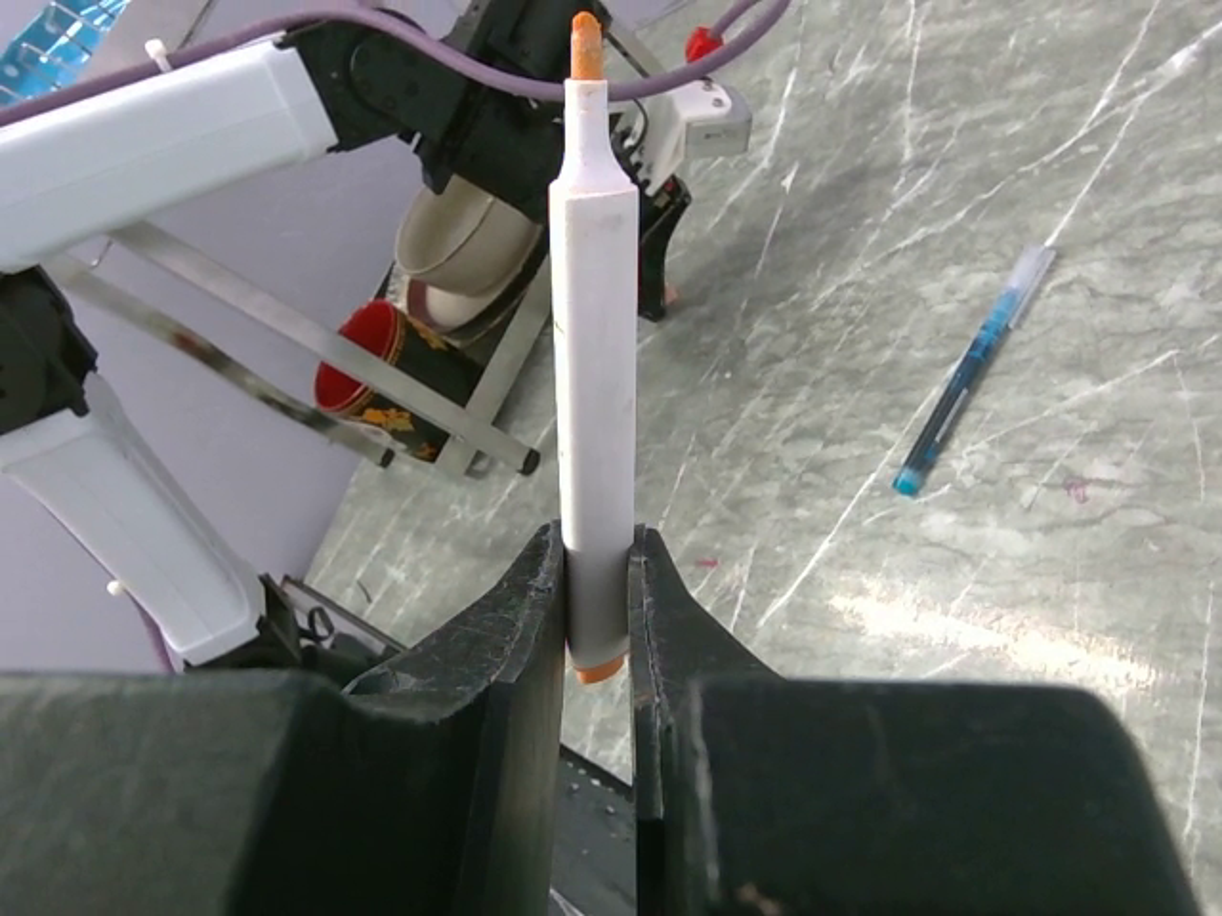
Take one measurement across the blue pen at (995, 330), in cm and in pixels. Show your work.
Actual span: about 14.5 cm
Endpoints: (903, 492), (1045, 244)
Span in pixels = sqrt((1045 - 903)^2 + (492 - 244)^2) = 286 px
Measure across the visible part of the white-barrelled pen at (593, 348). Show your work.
Actual span: about 1.2 cm
Endpoints: (554, 348), (634, 348)
Span in pixels = 634 - 554 = 80 px
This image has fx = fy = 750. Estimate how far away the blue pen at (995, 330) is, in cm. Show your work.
Depth = focal length * actual span / span in pixels = 750 * 14.5 / 286 = 38.0 cm
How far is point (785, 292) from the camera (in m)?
0.494
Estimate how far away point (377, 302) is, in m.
0.623
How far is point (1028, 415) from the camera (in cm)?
34.5
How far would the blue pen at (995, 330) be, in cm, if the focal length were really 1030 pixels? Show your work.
Depth = focal length * actual span / span in pixels = 1030 * 14.5 / 286 = 52.2 cm
